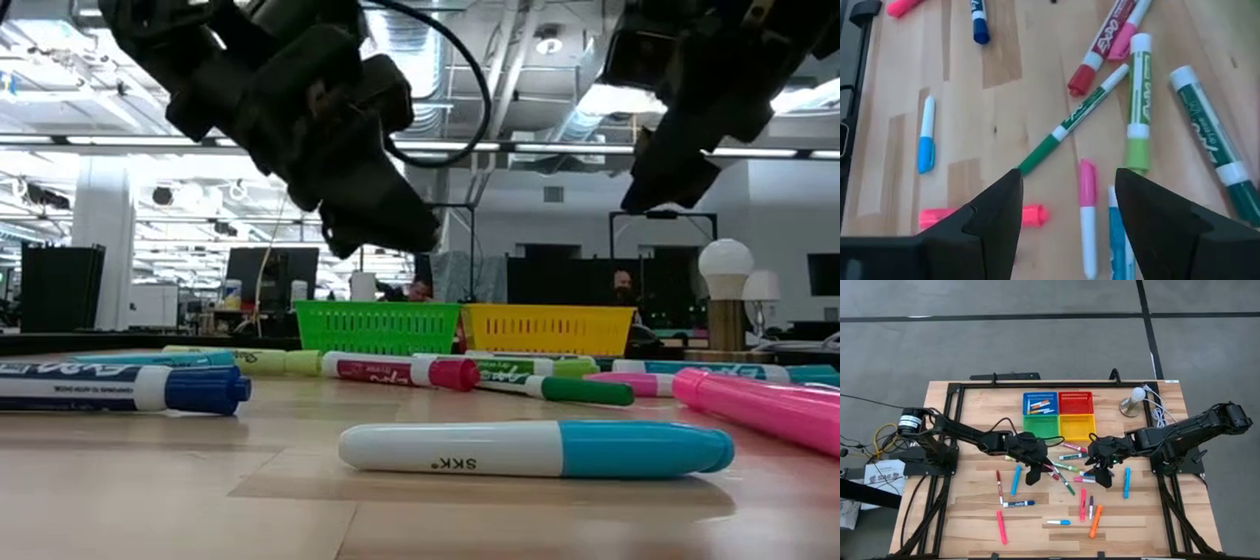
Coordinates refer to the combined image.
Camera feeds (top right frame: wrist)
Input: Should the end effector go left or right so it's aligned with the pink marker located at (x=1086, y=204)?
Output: right
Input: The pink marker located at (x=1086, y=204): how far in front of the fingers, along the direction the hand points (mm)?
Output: 78 mm
